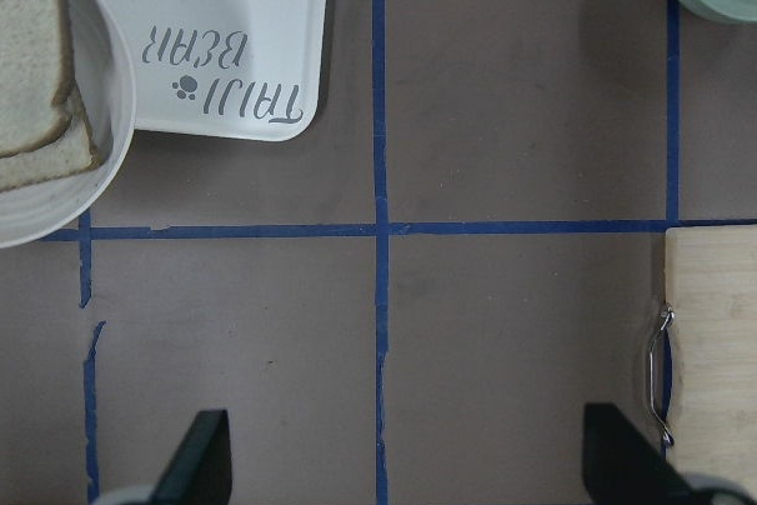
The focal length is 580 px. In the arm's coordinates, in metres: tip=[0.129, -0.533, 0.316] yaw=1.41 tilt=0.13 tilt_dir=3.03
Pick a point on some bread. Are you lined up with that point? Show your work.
Bread: at (14, 35)
Where the gripper would land: (379, 285)
Gap right in the image ≈ -0.192 m
Gap up in the image ≈ 0.157 m
Image right, in the arm's axes = (cos(yaw), sin(yaw)) = (cos(1.41), sin(1.41)) = (0.160, 0.987)
Image up, in the arm's axes = (-sin(yaw), cos(yaw)) = (-0.987, 0.160)
Move = gap right × image right + gap up × image up = -0.192 × (0.160, 0.987) + 0.157 × (-0.987, 0.160) = (-0.186, -0.164) m
New position = tip + move = (0.129, -0.533) + (-0.186, -0.164) = (-0.057, -0.697) m
Distance to move = √((-0.186)² + (-0.164)²) = 0.248 m
Lined up (within 0.02 m)? 0.248 ≥ 0.02, so no
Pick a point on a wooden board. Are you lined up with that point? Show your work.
Wooden board: at (711, 260)
Where the gripper would land: (379, 285)
Gap right in the image ≈ 0.263 m
Gap up in the image ≈ 0.015 m
Image right, in the arm's axes = (cos(yaw), sin(yaw)) = (cos(1.41), sin(1.41)) = (0.160, 0.987)
Image up, in the arm's axes = (-sin(yaw), cos(yaw)) = (-0.987, 0.160)
Move = gap right × image right + gap up × image up = 0.263 × (0.160, 0.987) + 0.015 × (-0.987, 0.160) = (0.027, 0.262) m
New position = tip + move = (0.129, -0.533) + (0.027, 0.262) = (0.156, -0.271) m
Distance to move = √(0.027² + 0.262²) = 0.263 m
Lined up (within 0.02 m)? 0.263 ≥ 0.02, so no
